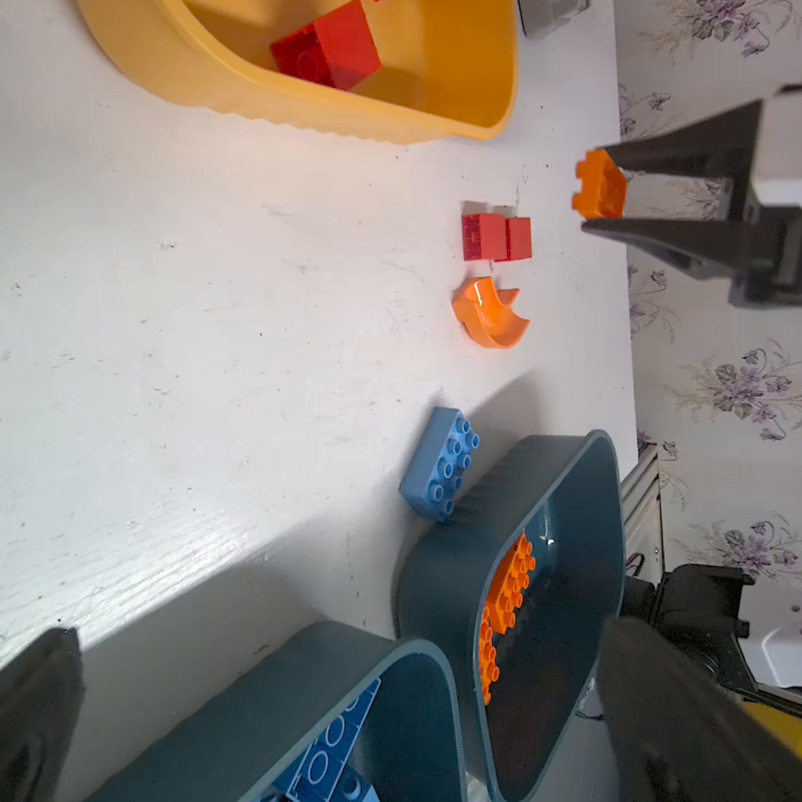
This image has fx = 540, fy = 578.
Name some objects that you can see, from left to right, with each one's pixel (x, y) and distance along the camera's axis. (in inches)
blue toy brick: [431, 483]; 13.3 in
red toy brick: [484, 235]; 15.4 in
orange curved toy block: [486, 312]; 15.7 in
red toy brick: [518, 229]; 16.8 in

